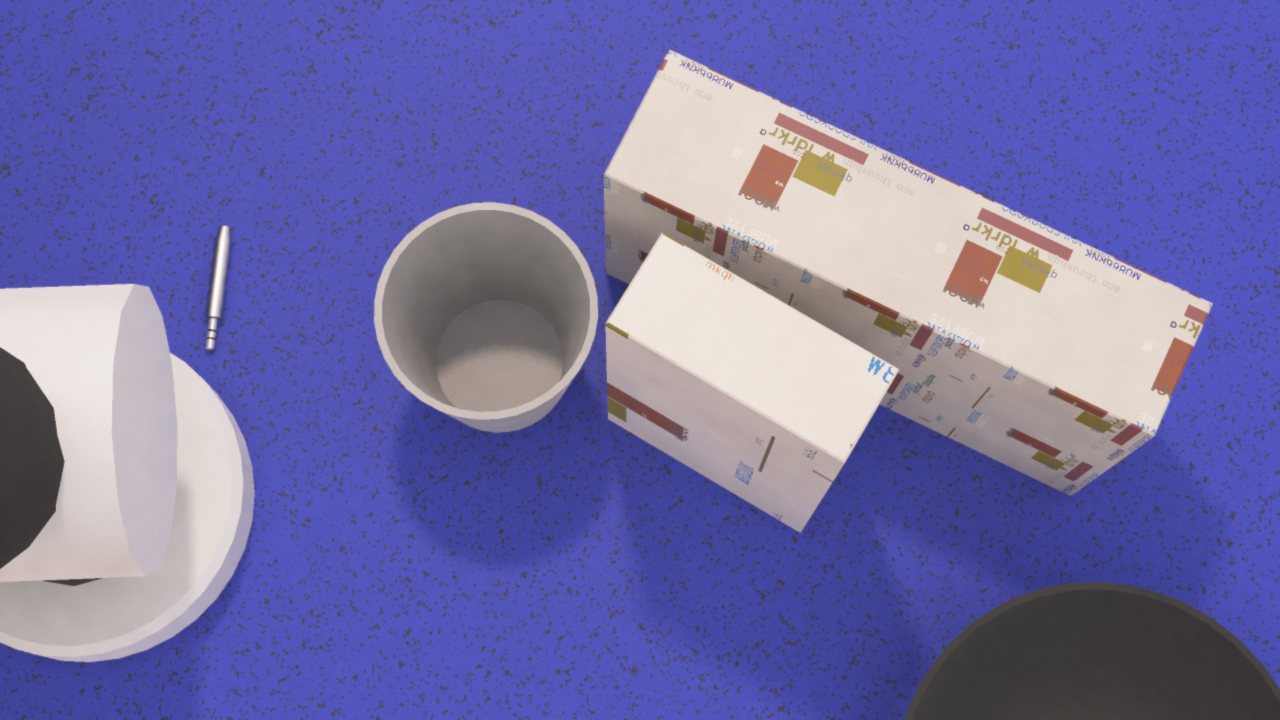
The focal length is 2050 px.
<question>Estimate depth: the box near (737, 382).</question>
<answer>Its depth is about 27.9 inches.</answer>
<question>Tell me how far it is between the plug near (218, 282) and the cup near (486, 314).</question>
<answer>Just about 4.6 inches.</answer>
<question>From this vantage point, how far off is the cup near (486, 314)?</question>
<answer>The camera is 35.0 inches from the cup near (486, 314).</answer>
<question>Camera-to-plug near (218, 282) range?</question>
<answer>Around 34.9 inches.</answer>
